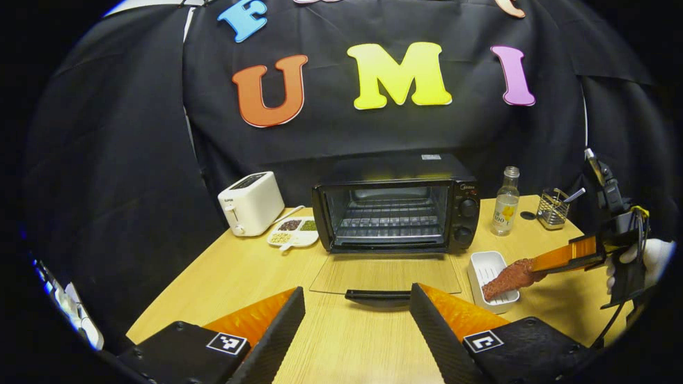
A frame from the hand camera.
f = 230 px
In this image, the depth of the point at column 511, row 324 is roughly 0.059 meters.
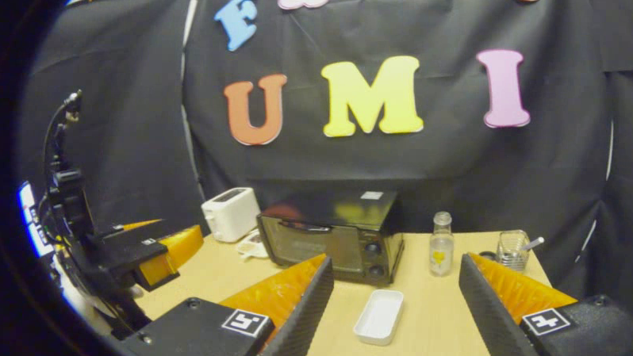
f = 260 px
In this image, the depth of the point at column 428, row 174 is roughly 0.797 meters.
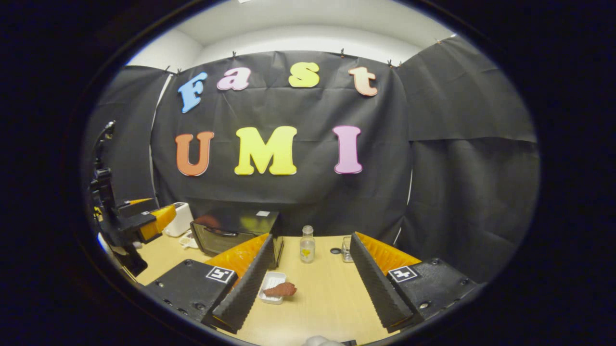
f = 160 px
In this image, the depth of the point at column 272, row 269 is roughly 0.474 meters.
